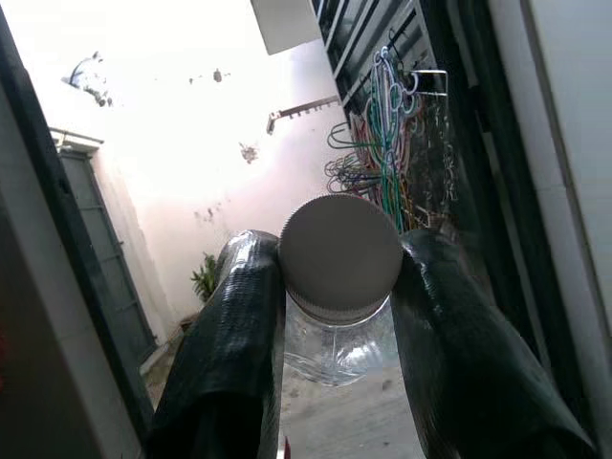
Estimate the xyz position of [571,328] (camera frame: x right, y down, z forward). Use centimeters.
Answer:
(56.4, 21.9, 82.0)

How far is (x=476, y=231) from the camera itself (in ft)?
3.068

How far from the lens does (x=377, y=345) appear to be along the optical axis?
112 millimetres

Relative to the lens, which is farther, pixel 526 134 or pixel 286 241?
pixel 526 134

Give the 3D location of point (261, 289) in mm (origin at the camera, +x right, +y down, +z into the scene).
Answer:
(-9, 12, 72)

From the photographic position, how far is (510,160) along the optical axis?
32.59 inches

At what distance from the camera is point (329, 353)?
0.116 meters

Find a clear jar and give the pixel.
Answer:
(339, 273)

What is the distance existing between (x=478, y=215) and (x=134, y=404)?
89.9 cm

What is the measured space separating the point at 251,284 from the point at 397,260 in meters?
0.032

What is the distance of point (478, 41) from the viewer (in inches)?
31.48

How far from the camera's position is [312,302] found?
0.082 meters

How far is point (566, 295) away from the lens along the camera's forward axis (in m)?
0.805

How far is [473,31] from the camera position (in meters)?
0.799

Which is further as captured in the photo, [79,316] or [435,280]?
[79,316]

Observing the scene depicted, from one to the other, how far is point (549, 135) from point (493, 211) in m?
0.215

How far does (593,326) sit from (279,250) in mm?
907

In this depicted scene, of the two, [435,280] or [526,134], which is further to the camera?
[526,134]
